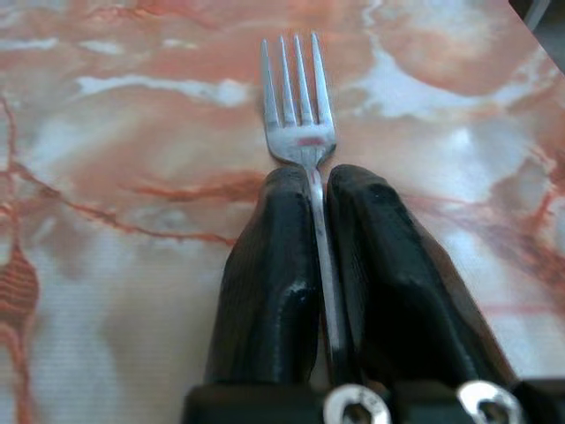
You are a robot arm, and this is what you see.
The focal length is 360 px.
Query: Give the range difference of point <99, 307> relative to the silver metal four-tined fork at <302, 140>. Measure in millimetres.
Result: -30 mm
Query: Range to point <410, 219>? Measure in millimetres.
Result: 90 mm
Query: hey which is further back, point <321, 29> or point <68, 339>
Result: point <321, 29>
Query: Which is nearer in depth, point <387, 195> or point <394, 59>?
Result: point <387, 195>
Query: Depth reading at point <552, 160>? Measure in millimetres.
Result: 110 mm
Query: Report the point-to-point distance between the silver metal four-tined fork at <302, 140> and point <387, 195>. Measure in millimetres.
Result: 38 mm
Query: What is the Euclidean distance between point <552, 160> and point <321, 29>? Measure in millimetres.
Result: 105 mm
